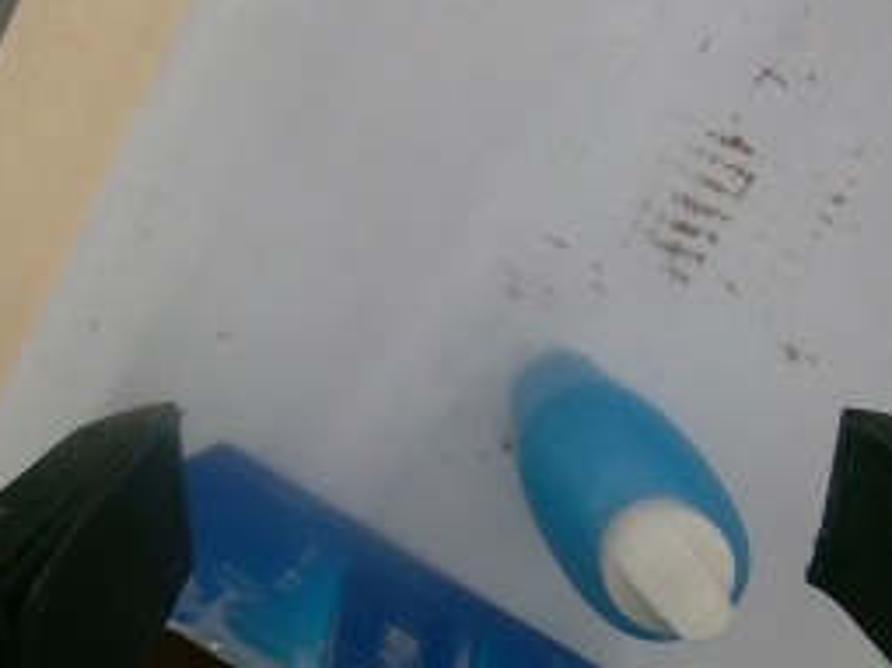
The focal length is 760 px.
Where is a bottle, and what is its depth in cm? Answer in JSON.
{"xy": [624, 491], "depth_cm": 21.1}
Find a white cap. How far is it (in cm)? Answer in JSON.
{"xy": [666, 550], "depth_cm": 19.0}
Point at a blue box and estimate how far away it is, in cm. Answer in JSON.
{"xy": [309, 603], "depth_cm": 28.6}
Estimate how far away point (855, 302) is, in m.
0.363
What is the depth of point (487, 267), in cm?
37.5
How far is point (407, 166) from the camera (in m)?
0.373
